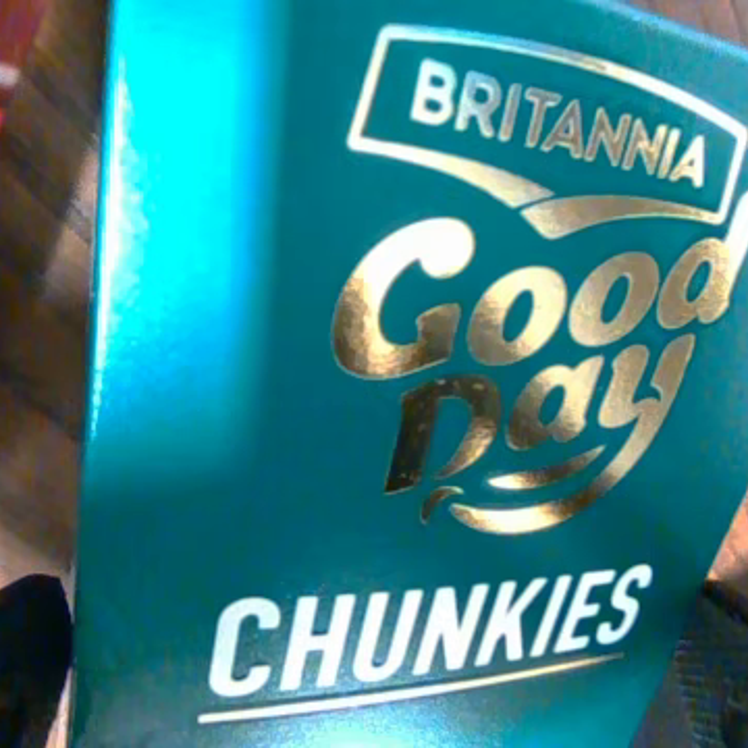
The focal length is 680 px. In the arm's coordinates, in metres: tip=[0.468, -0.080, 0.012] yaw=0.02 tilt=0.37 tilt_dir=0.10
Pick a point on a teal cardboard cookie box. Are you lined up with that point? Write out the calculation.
Teal cardboard cookie box: at (485, 219)
Where the gripper would land: (361, 614)
Error right in the image ≈ 0.006 m
Error up in the image ≈ 0.057 m
Image right, in the arm's axes = (cos(yaw), sin(yaw)) = (cos(0.02), sin(0.02)) = (1.000, 0.020)
Image up, in the arm's axes = (-sin(yaw), cos(yaw)) = (-0.020, 1.000)
Move = error right * image right + error up * image up = 0.006 * (1.000, 0.020) + 0.057 * (-0.020, 1.000) = (0.005, 0.057) m
Target = tip + move = (0.468, -0.080) + (0.005, 0.057) = (0.473, -0.023) m
Length of the move = sqrt(0.005^2 + 0.057^2) = 0.057 m
Lined up (within 0.02 m)? 0.057 >= 0.02, so no
